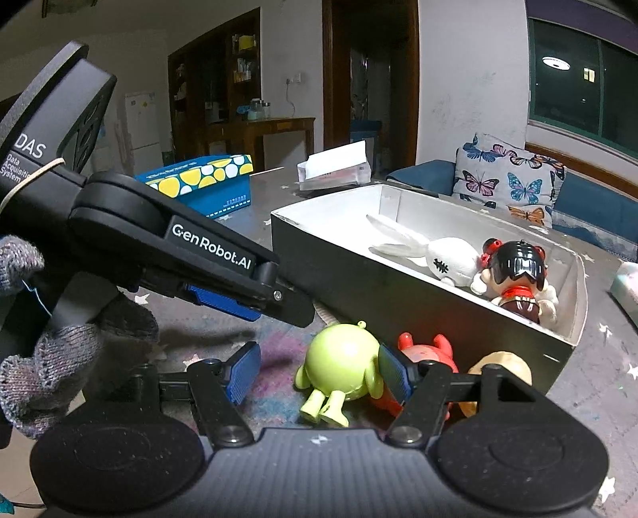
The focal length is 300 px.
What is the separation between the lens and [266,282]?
0.396ft

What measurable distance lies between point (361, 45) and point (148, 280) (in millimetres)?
4089

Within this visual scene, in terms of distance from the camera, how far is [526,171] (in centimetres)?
122.9

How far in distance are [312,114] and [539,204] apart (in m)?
1.998

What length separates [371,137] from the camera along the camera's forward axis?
3.262m

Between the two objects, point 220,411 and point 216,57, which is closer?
point 220,411

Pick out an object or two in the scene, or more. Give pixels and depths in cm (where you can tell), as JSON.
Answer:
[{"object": "tan round toy", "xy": [507, 364]}, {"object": "white paper box", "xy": [335, 165], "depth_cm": 51.2}, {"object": "red toy", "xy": [426, 350], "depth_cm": 15.8}, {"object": "white rabbit toy", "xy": [431, 250], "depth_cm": 28.6}, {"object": "green alien toy", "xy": [343, 367], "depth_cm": 15.8}]

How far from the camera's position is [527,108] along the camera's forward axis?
1.313m

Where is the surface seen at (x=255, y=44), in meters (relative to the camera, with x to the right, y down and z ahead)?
(-0.657, -2.402, 2.330)

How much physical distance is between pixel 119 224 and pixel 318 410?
0.454 ft

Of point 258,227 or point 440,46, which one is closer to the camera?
point 258,227

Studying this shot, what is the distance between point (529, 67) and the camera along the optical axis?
114.7 centimetres

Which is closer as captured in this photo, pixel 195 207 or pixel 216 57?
pixel 195 207

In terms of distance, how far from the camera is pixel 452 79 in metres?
1.529

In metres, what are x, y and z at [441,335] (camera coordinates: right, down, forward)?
(0.079, 0.038, 0.178)

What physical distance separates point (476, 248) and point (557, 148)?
7.189 feet

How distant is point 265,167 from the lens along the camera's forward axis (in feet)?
9.719

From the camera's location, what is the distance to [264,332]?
24.5 centimetres
